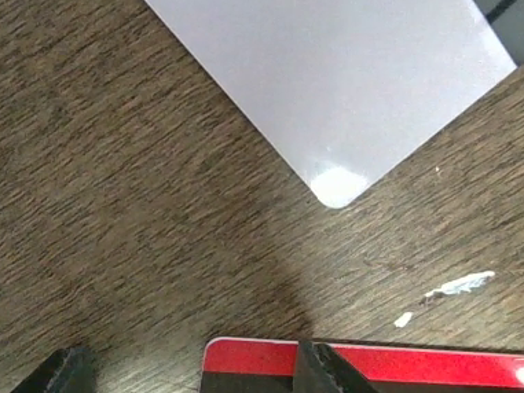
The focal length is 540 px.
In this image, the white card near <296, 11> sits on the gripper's right.
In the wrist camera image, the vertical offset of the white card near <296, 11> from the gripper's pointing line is 6.1 cm up.
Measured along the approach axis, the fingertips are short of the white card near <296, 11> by 0.9 cm.
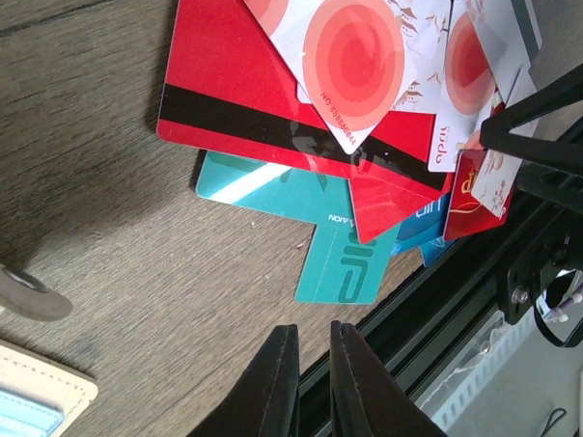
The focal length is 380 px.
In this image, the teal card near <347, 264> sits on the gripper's right.
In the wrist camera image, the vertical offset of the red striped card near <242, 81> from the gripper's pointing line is 5.7 cm up.
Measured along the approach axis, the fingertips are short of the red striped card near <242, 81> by 6.3 cm.
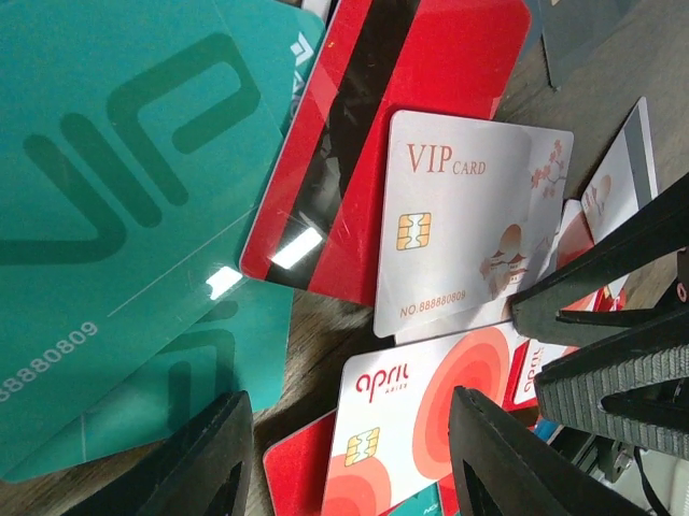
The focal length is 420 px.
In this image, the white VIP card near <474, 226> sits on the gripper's right.
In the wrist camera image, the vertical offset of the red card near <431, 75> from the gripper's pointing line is 7.0 cm up.
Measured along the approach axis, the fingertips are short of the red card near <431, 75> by 3.3 cm.
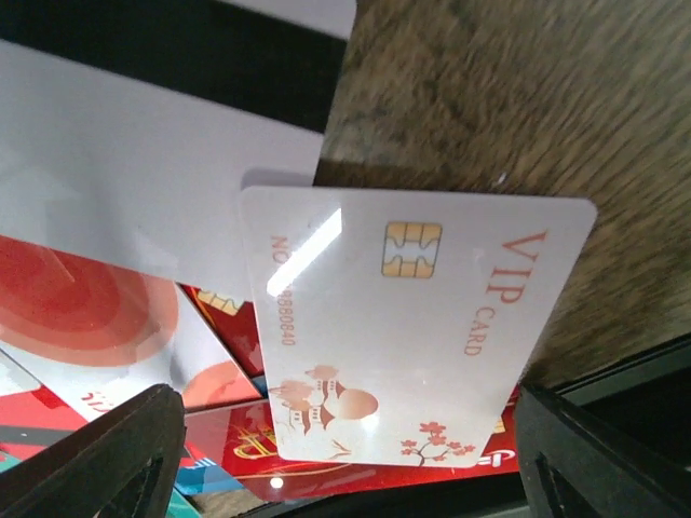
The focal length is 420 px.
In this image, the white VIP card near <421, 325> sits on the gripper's right.
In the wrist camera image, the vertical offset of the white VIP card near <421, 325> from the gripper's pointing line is 2.7 cm up.
